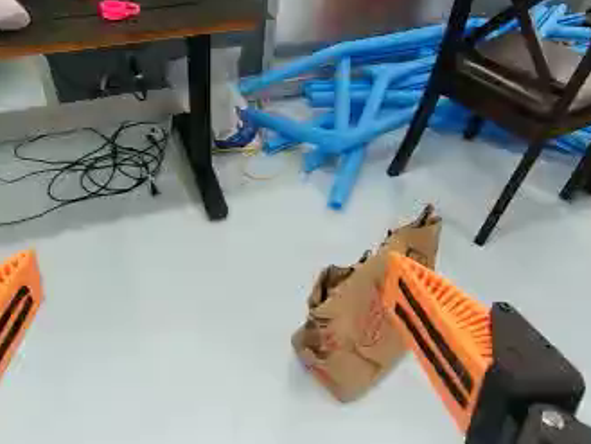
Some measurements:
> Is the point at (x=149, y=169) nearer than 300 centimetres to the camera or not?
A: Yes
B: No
A
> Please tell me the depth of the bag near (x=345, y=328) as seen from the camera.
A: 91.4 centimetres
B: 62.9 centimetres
A
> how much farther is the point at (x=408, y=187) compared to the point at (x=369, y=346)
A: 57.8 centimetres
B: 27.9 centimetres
A
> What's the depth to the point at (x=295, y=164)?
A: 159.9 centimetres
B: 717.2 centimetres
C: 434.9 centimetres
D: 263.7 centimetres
A
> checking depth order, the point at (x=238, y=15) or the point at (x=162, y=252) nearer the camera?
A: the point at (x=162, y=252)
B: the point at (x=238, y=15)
B
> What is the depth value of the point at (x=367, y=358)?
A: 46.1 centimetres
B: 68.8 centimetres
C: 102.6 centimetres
C
